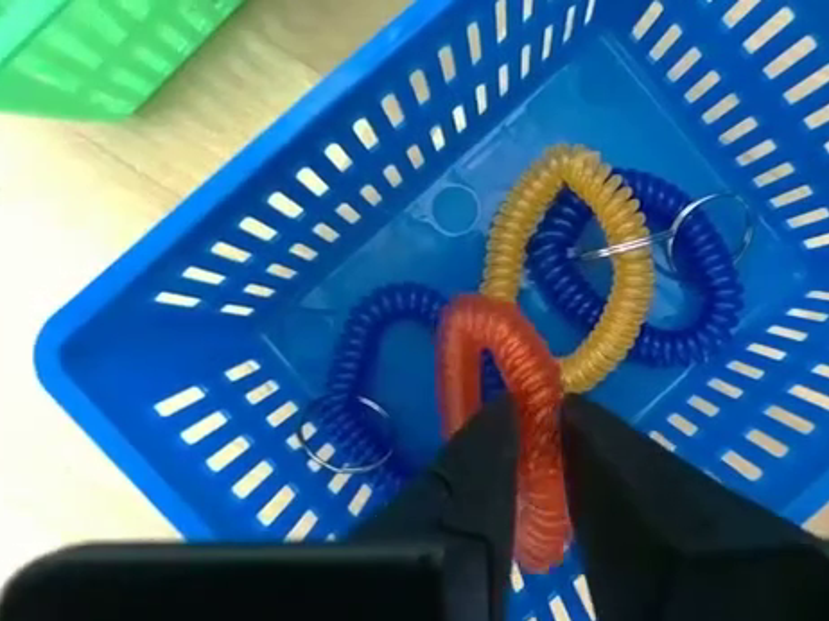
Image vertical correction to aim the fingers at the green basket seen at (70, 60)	up
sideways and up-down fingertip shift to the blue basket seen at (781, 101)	5.5 centimetres to the right / 5.6 centimetres up
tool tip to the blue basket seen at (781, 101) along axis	4.2 centimetres
